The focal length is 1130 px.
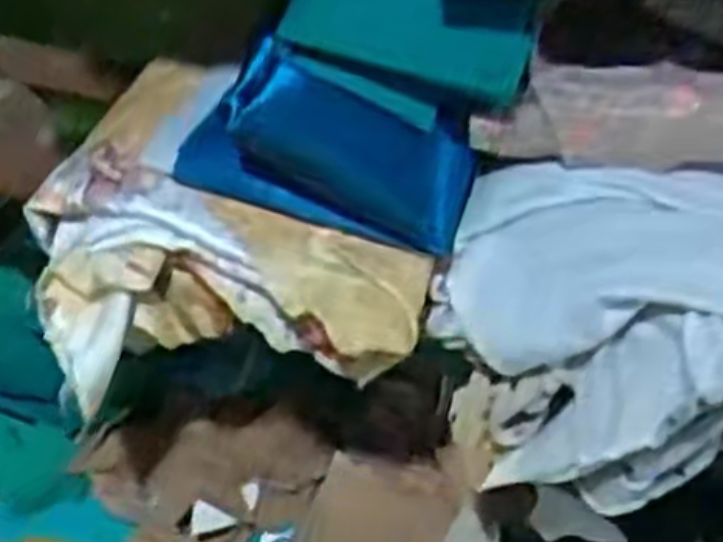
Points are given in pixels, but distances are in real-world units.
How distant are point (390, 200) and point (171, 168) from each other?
13.2 cm

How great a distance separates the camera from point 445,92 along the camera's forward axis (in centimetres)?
62.2

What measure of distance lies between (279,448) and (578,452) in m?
0.31

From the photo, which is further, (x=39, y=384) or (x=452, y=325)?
(x=39, y=384)

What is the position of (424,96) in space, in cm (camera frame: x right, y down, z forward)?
(3.4, -9.5, 62.3)

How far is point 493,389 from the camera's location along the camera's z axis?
2.146ft

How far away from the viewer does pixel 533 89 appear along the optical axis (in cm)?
62.0

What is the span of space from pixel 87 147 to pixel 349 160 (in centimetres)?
16.6

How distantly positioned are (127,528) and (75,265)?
0.27 metres

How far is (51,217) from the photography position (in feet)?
2.21

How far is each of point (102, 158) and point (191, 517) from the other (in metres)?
0.30

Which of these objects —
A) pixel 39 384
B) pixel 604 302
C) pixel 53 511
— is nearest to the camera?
pixel 604 302

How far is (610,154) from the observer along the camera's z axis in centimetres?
62.6

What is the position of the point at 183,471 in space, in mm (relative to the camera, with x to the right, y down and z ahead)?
(-138, 155, 862)

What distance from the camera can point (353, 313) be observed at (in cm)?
62.4

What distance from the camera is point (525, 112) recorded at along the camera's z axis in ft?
2.05

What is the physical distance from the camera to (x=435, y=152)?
2.139ft

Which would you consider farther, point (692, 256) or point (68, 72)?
point (68, 72)

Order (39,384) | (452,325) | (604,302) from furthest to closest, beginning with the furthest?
(39,384) → (452,325) → (604,302)

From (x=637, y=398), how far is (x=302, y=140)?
0.761 ft

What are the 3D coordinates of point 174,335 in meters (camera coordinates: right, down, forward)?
(-0.118, 0.040, 0.701)

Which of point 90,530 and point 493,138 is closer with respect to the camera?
point 493,138

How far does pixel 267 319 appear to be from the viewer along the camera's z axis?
661mm
